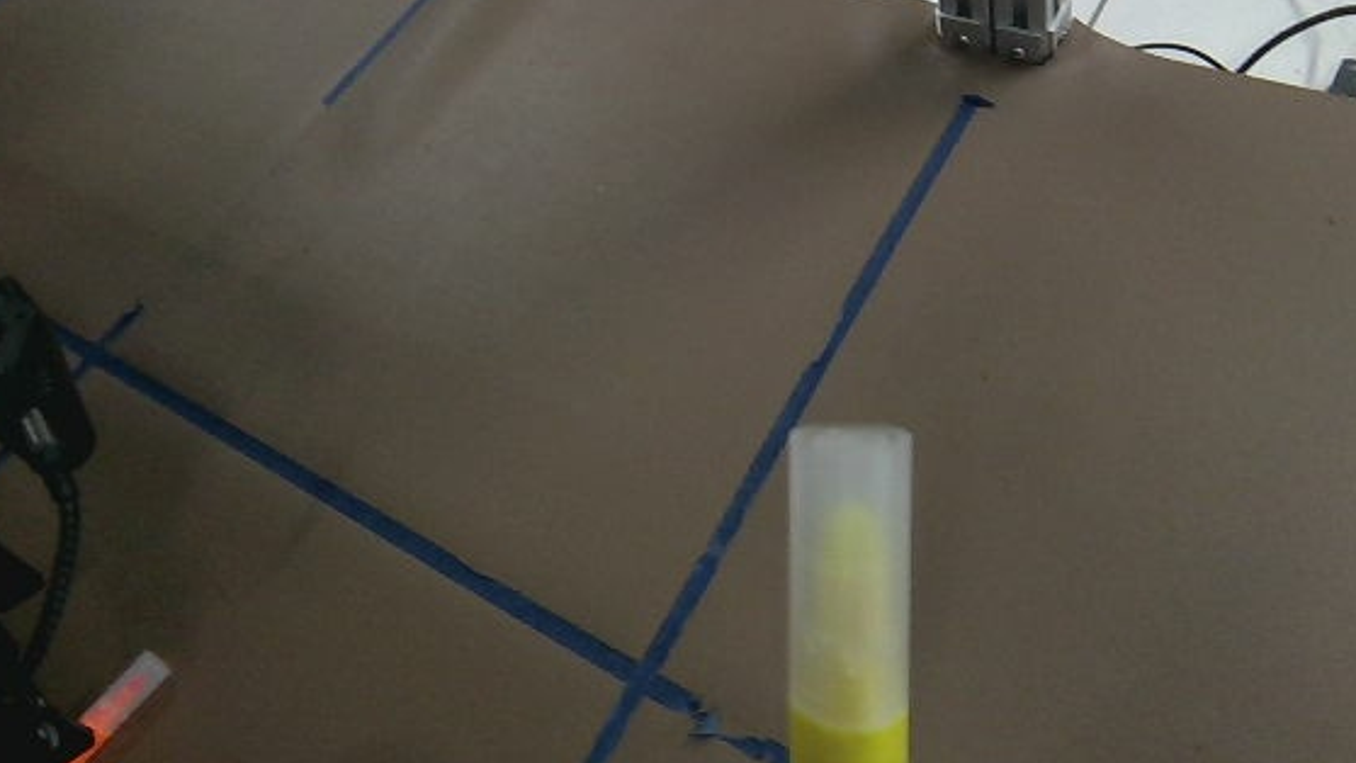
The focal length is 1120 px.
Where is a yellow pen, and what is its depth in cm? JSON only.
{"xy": [851, 472], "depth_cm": 13.4}
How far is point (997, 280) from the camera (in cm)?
54.1
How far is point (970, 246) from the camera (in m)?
0.555
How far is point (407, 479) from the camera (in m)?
0.551
